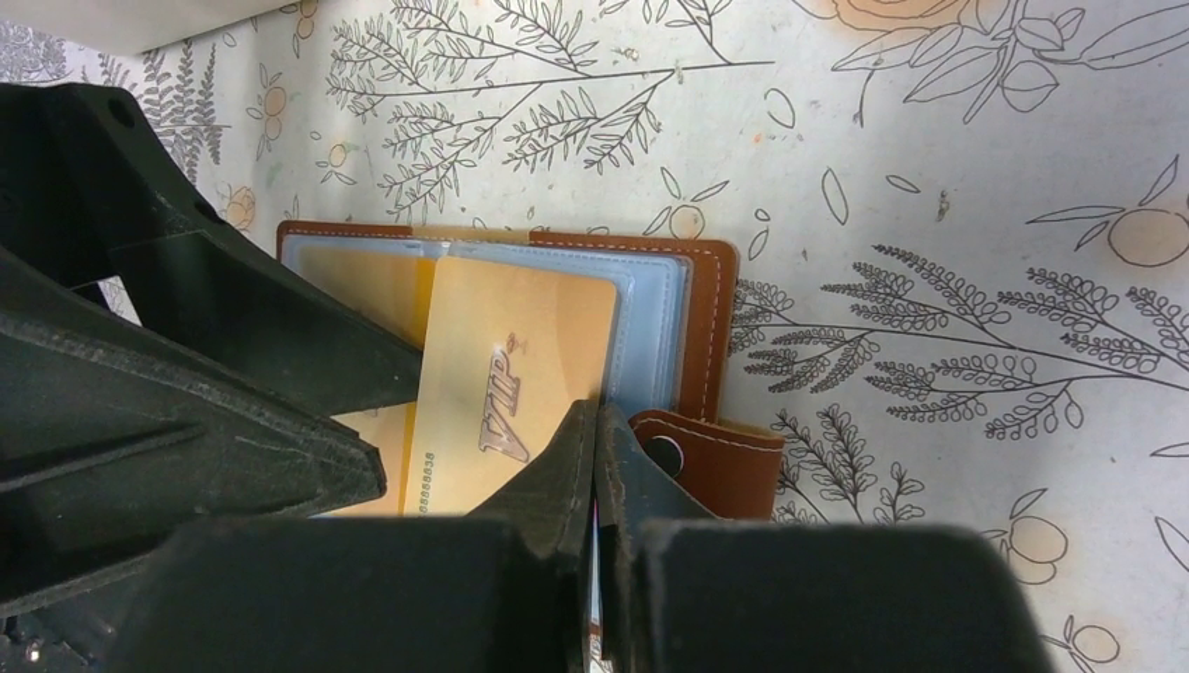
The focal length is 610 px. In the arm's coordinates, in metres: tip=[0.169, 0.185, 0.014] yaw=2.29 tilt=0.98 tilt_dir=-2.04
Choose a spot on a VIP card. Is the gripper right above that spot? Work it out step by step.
VIP card: pixel (512, 387)
Going straight down, the gripper lands at: (617, 413)
Offset right in the image ≈ -0.025 m
Offset up in the image ≈ 0.007 m
Image right, in the arm's axes = (cos(yaw), sin(yaw)) = (cos(2.29), sin(2.29)) = (-0.659, 0.752)
Image up, in the arm's axes = (-sin(yaw), cos(yaw)) = (-0.752, -0.659)
Move = offset right × image right + offset up × image up = -0.025 × (-0.659, 0.752) + 0.007 × (-0.752, -0.659) = (0.011, -0.023) m
Goal = tip + move = (0.169, 0.185) + (0.011, -0.023) = (0.180, 0.162) m
Length of the move = √(0.011² + (-0.023)²) = 0.025 m
Lined up (within 0.02 m)? 0.025 ≥ 0.02, so no
